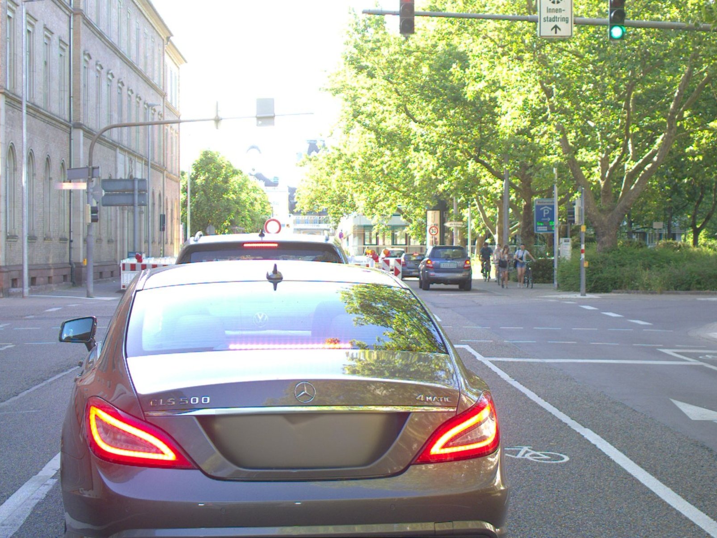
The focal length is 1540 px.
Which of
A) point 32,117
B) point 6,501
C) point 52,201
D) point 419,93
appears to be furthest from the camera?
point 419,93

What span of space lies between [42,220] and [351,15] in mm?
29656

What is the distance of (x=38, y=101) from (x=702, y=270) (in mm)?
21183

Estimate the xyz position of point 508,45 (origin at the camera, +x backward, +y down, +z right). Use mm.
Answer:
(-49931, -7200, 4867)

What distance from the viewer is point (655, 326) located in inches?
1181

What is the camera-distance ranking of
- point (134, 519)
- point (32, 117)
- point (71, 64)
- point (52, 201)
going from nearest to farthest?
1. point (134, 519)
2. point (32, 117)
3. point (52, 201)
4. point (71, 64)

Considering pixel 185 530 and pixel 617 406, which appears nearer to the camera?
pixel 185 530

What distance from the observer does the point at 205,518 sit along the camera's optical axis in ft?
18.2

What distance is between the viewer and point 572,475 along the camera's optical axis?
10.4 meters

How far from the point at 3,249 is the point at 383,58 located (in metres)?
30.8

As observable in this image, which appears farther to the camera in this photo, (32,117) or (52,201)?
(52,201)

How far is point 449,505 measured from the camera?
5.72 meters

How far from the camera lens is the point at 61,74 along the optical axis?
52.6 metres

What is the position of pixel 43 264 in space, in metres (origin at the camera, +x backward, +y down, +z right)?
(-44.66, -0.12, -9.20)

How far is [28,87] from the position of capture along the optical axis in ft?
153

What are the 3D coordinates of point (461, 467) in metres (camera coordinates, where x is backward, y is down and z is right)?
(-5.79, 0.74, 0.39)

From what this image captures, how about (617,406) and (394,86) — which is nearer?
(617,406)

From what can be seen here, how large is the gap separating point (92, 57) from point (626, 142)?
19.7m

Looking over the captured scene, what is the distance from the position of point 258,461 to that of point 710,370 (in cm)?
1509

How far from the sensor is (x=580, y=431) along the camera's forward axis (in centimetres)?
1271

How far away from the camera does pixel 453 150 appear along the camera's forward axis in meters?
78.5

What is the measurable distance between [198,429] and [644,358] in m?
16.6

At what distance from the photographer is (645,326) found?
2989cm
